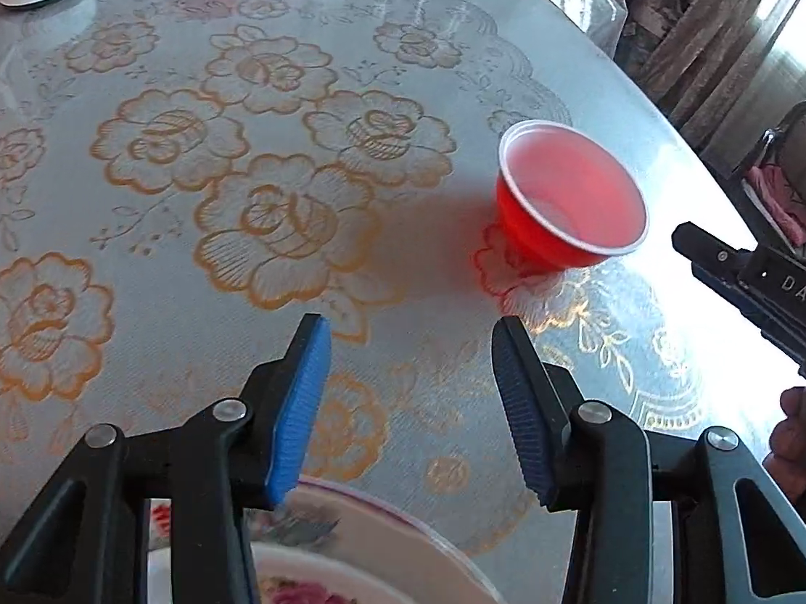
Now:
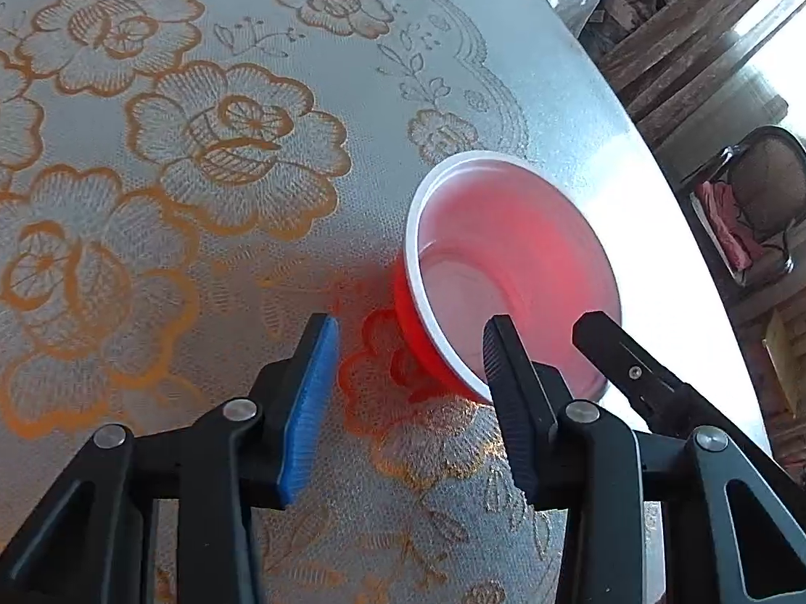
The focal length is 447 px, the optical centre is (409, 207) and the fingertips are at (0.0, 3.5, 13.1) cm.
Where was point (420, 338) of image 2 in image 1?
[530, 228]
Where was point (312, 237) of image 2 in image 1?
[442, 186]
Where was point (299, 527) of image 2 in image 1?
[459, 353]
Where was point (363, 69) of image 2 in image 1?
[450, 88]
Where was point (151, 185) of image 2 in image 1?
[334, 162]
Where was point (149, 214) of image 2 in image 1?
[338, 177]
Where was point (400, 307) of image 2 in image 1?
[507, 215]
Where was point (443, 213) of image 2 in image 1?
[520, 159]
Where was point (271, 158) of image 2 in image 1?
[407, 144]
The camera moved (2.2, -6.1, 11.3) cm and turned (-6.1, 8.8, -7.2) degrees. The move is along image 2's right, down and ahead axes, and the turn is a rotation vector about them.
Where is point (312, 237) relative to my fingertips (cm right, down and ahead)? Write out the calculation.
Same point in image 1: (442, 186)
Lens distortion: small
Without the rotation = (442, 186) rotated by (6.1, -8.8, 7.2) degrees = (379, 138)
Parallax in y = 138 - 237 = -99 px
Pixels from centre = 138 - 207 = -69 px
Depth = (focal length * move down - pixels from centre * move ahead) / parallax = (447 * (-6.1) - (-69) * 11.3) / (-99) = (-2726.7 - (-779.7)) / (-99) = -1947 / (-99) = 19.7 cm
Right of the camera = (x - centre x) * depth / focal length = (312 - 409) * 19.7 / 447 = -4.3 cm
Down from the camera = (y - centre y) * depth / focal length = (237 - 207) * 19.7 / 447 = 1.3 cm
Offset = (right, down, depth) - fingertips = (-4.3, 1.3, 19.7) - (0.0, 3.5, 13.1) = (-4.3, -2.2, 6.6) cm
Between the fingers? no
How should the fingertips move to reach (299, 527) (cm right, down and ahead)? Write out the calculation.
Same point in image 1: (459, 353)
Lens distortion: too large to triangulate
Depth: about 12.6 cm
Right of the camera: about -4.0 cm
Down from the camera: about 11.4 cm
Offset = (right, down, depth) - fingertips = (-4.0, 11.4, 12.6) - (0.0, 3.5, 13.1) = (-4.0, 7.9, -0.5) cm
Between the fingers? no
